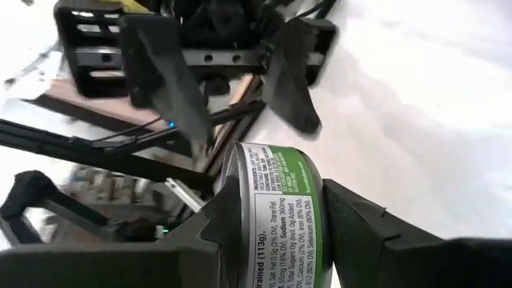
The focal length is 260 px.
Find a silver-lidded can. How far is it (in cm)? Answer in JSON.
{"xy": [286, 257], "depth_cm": 8.4}
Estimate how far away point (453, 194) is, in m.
0.210
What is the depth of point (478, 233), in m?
0.190
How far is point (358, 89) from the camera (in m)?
0.328
